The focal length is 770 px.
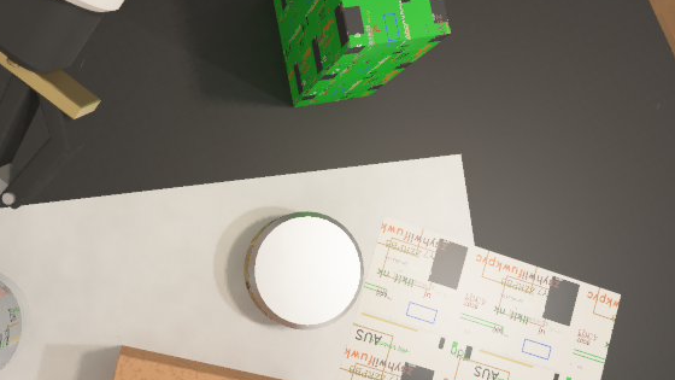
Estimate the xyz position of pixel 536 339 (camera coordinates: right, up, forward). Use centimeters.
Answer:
(15.9, -11.9, 62.5)

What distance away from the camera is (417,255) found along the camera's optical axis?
1.994 ft

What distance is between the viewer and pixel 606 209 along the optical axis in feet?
2.136

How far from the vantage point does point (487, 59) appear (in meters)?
0.638

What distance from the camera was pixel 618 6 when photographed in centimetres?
67.2

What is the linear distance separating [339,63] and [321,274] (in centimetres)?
16.2

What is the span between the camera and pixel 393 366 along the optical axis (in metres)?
0.595

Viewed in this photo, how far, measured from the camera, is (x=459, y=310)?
0.612 metres

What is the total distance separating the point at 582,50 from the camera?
660 mm

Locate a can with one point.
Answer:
(304, 270)

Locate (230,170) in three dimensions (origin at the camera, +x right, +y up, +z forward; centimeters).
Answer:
(-8.1, 1.5, 57.9)

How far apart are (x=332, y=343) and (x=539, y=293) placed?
17.5 centimetres

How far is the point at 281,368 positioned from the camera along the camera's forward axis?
0.574 m
